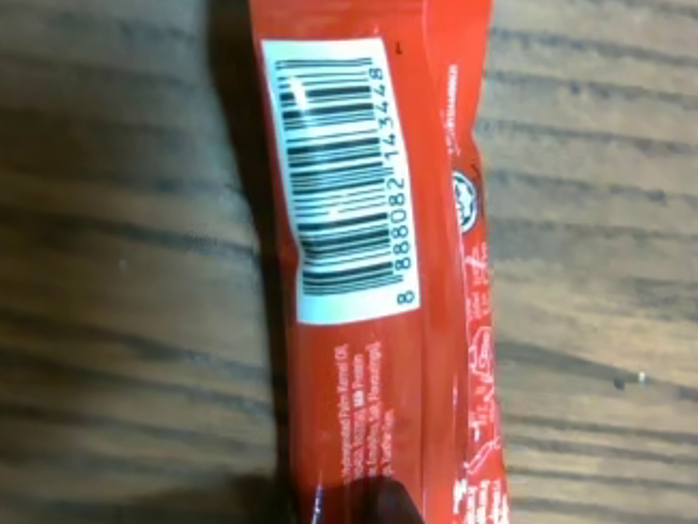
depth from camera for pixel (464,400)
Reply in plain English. About 0.094 m.
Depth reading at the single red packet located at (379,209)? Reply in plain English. It's about 0.084 m away.
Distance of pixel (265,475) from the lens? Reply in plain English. Its depth is about 0.096 m.
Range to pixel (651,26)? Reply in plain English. It's 0.105 m away.
